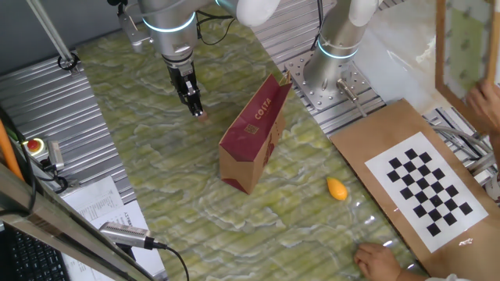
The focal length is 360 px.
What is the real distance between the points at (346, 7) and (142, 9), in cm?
52.4
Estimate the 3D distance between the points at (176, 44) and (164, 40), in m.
0.025
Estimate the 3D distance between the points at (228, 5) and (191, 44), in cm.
14.0
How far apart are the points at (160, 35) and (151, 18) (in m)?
0.048
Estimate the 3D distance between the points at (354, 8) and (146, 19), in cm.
51.9
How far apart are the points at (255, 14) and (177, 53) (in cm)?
19.4
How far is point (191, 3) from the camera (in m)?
0.666
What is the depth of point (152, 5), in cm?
62.7
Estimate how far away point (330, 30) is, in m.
1.018
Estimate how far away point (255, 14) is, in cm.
63.1
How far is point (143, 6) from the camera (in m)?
0.643
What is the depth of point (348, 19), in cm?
95.3
